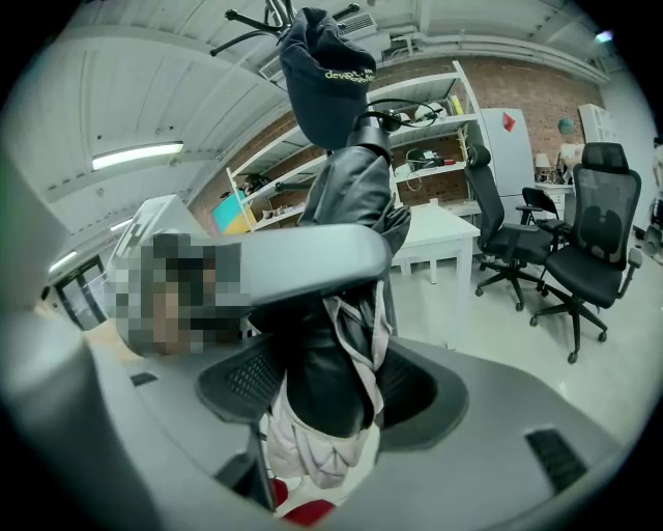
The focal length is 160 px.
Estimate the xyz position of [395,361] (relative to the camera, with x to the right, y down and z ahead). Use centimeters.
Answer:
(3.0, 4.6, 6.1)

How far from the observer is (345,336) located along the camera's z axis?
0.087 m

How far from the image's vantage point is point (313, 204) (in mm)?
111

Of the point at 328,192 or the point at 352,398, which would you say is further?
the point at 328,192

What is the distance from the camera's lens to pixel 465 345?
725 mm

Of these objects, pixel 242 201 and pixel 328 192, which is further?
pixel 242 201

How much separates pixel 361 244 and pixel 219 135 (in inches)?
139.51

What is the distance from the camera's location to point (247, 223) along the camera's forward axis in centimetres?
241.0

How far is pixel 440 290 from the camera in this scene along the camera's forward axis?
1225 millimetres

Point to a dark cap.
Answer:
(326, 73)

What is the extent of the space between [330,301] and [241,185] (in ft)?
8.921

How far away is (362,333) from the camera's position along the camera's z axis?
88mm

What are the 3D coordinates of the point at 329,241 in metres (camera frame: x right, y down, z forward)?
(0.000, -0.010, 0.076)

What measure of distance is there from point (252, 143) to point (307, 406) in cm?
328.7

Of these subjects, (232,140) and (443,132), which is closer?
(443,132)

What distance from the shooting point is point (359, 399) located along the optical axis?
0.215ft

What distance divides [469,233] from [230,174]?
2.694 m

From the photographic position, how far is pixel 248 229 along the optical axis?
246.2cm
